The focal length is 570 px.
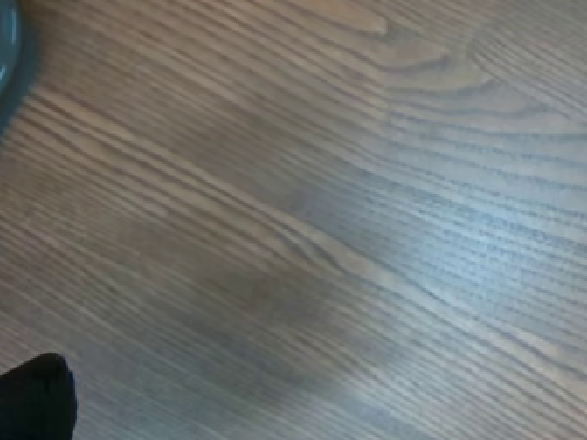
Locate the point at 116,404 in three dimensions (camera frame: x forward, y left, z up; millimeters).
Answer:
(311, 90, -94)

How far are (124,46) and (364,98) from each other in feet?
0.438

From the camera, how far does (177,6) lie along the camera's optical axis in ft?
1.041

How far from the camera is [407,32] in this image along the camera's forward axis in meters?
0.309

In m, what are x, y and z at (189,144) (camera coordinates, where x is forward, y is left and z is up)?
(0.314, 0.055, 0.041)

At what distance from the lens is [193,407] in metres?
0.308

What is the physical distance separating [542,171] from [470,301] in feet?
0.271

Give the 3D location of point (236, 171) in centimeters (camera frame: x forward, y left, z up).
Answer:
(31.1, 2.9, 2.6)

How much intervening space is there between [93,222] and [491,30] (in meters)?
0.243

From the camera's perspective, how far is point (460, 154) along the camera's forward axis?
0.305 m

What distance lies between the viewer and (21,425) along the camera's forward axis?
88 millimetres

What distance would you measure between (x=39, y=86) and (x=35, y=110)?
0.013 metres

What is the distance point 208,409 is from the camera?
308mm

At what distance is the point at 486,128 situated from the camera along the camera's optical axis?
0.304 m

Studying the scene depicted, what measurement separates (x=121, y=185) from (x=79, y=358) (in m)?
0.092

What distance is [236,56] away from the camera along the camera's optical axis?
0.314m

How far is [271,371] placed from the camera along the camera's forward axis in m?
0.306

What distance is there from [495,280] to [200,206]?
16.4 centimetres
